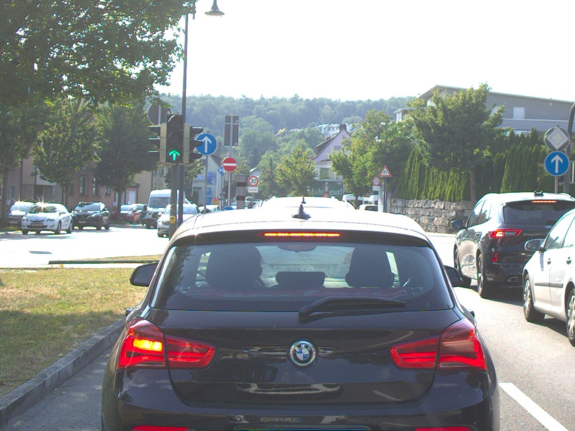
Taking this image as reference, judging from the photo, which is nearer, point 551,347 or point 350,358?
point 350,358

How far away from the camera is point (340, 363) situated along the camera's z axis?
16.0 feet

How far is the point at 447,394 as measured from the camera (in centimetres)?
496

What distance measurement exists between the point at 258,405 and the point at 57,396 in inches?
185

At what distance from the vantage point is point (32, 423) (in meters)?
8.11

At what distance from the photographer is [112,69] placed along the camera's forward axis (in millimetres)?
16447

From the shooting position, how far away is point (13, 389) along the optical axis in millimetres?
8938

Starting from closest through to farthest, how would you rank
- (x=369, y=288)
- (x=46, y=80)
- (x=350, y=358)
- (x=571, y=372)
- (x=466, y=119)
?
(x=350, y=358) < (x=369, y=288) < (x=571, y=372) < (x=46, y=80) < (x=466, y=119)

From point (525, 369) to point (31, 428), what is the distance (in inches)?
188

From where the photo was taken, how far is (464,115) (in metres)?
61.4

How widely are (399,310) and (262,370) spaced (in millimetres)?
819

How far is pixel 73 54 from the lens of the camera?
16771 millimetres

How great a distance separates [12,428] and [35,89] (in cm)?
856

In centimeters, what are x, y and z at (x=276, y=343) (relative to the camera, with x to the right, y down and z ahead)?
(-4, 50, 487)

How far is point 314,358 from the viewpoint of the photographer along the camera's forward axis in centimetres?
469

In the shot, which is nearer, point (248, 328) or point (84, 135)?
point (248, 328)

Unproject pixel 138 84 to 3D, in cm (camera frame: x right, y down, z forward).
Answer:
(-205, -179, 1693)

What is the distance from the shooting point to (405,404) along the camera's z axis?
487 cm

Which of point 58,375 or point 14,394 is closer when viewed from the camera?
point 14,394

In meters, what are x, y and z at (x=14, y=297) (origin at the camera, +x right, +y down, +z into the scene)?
(-3.73, 1.12, 16.86)

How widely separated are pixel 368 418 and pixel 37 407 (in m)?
4.18

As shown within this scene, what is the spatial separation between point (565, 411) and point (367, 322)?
14.8ft

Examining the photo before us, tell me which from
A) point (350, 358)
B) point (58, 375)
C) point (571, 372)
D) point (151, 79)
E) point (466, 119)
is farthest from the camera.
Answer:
point (466, 119)
